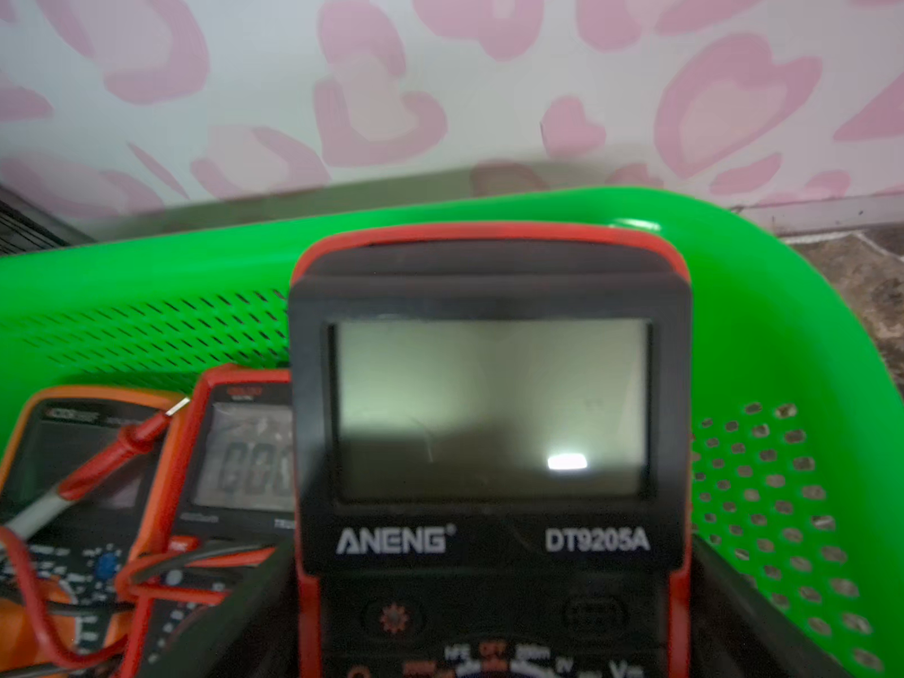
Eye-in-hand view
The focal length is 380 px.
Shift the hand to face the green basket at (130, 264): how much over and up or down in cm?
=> 13.1 left, 5.0 up
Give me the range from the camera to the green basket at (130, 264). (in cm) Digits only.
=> 13.6
